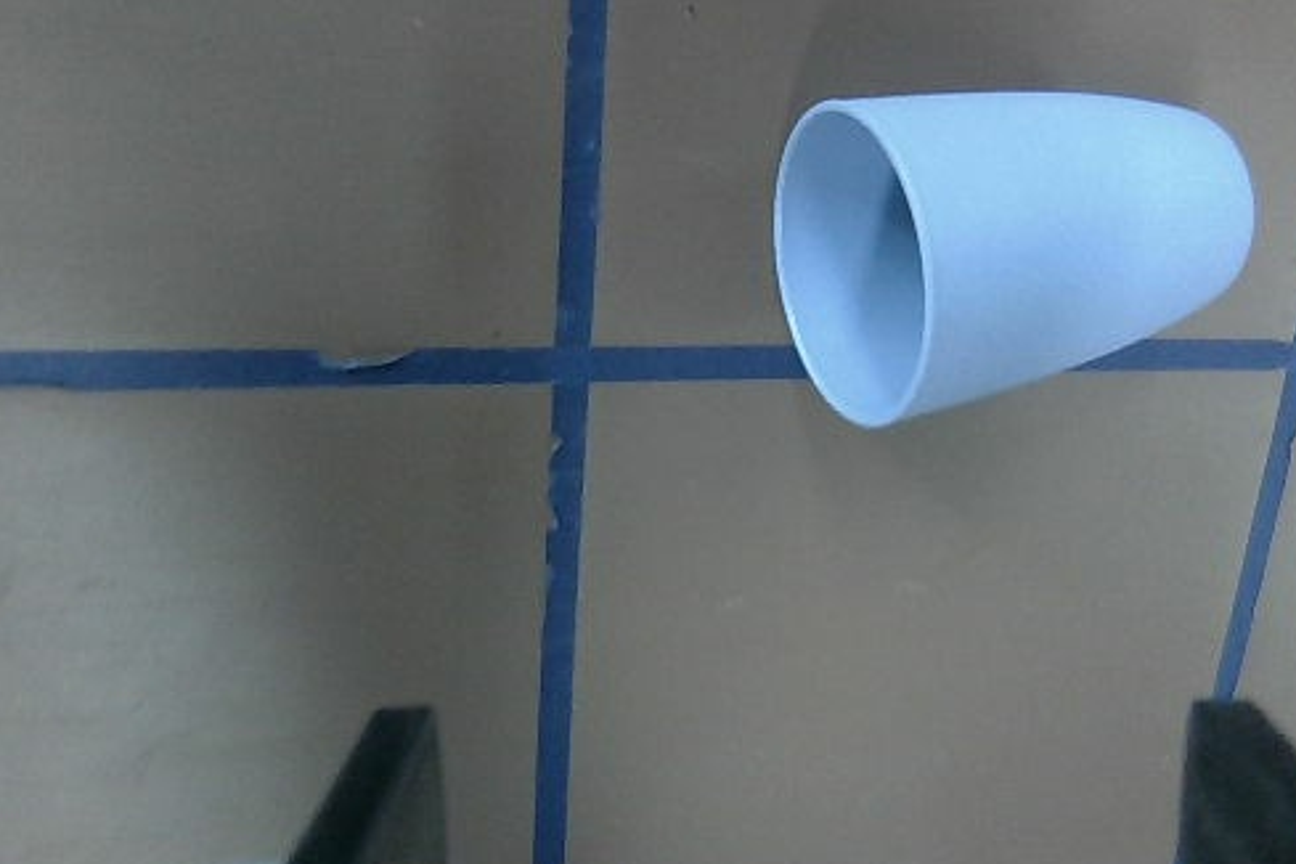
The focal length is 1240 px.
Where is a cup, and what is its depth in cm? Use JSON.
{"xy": [973, 239], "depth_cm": 27.1}
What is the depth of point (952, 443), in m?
0.37
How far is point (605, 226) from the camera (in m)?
0.32
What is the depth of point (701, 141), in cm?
32.1
